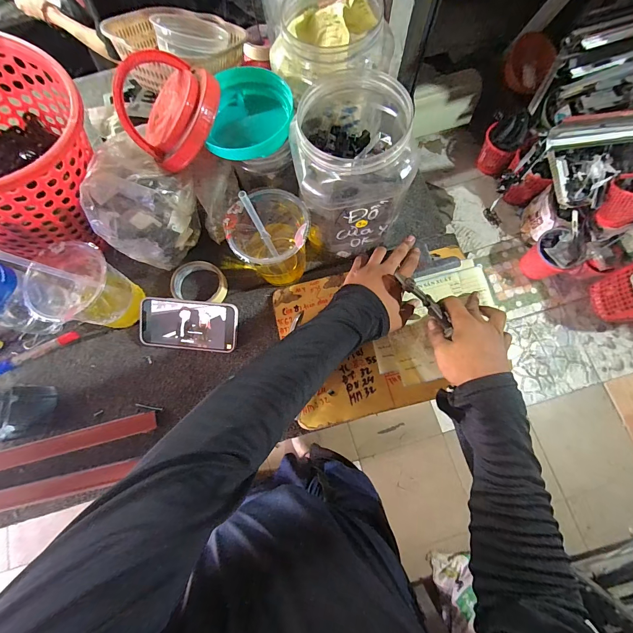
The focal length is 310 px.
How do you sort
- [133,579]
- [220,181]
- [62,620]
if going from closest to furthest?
[62,620]
[133,579]
[220,181]

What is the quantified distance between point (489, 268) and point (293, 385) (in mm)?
1599

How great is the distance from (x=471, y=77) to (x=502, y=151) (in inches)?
17.05

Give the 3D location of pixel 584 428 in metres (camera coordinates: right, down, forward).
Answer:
(1.271, 0.529, 1.469)

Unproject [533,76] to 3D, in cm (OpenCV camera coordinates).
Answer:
(110.1, -121.8, 157.6)

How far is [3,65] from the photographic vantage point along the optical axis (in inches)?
16.44

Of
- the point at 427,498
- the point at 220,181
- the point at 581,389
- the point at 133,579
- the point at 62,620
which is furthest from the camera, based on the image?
the point at 581,389

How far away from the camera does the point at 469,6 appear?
1.589 metres

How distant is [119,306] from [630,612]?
5.550 ft

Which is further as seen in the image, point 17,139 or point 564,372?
point 564,372

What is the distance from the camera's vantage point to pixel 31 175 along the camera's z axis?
0.355 m

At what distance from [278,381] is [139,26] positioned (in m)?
0.662

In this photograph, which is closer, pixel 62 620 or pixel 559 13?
pixel 62 620

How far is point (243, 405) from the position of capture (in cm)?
29.7

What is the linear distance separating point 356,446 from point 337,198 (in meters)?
1.321

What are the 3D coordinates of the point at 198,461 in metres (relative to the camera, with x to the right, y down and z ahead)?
(-0.097, 0.119, 0.254)

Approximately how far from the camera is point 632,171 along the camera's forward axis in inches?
51.23

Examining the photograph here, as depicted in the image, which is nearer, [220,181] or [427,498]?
[220,181]

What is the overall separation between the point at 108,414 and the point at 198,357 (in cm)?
16.8

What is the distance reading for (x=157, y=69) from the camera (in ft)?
1.706

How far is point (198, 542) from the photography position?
24.3 centimetres

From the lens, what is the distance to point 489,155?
1616 millimetres

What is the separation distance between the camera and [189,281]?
0.552 meters
